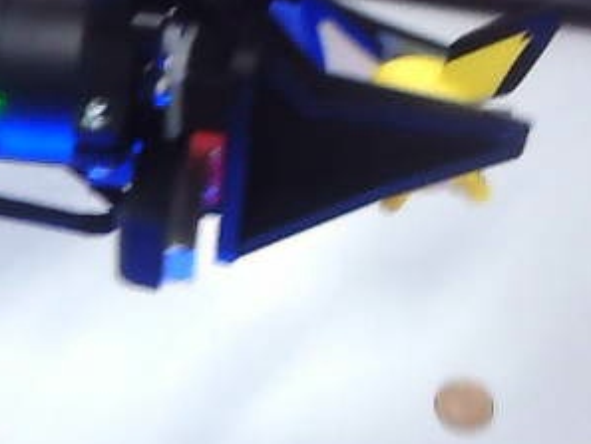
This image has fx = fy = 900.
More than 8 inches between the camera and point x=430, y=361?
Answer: yes
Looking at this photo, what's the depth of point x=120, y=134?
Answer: 21.9 centimeters
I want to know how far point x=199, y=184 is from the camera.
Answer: 20.2 centimeters
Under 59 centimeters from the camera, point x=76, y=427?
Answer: yes
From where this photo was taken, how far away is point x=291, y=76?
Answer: 20.6 centimeters
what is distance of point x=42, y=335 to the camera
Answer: 37.9 centimeters
